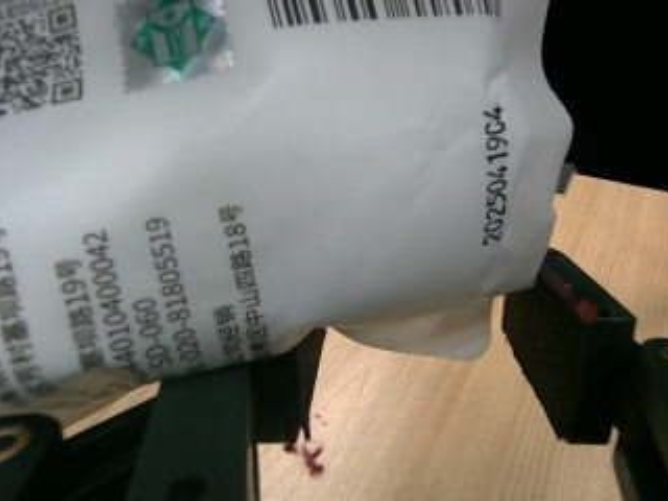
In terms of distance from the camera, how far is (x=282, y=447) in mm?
184

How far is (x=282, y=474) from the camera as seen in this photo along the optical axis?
175 millimetres

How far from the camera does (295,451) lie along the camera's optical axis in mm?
182

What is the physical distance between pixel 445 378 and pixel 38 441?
0.565 feet

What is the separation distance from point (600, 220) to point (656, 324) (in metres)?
0.091

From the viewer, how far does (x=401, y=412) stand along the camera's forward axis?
7.48 inches

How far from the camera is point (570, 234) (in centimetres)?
27.3

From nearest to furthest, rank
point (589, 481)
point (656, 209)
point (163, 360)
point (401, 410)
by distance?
1. point (163, 360)
2. point (589, 481)
3. point (401, 410)
4. point (656, 209)

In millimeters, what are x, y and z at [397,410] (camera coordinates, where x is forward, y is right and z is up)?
(191, 27, -68)

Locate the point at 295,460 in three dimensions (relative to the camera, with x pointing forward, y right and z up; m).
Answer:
(0.179, -0.015, -0.082)

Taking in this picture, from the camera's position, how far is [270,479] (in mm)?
175

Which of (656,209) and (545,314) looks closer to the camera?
(545,314)

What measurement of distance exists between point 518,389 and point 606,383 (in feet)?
0.444

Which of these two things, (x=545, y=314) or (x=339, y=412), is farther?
(x=339, y=412)

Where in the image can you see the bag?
(243, 178)

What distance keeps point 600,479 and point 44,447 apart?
7.07 inches

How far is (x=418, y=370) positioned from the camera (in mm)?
205

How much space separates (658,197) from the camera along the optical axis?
0.297 meters
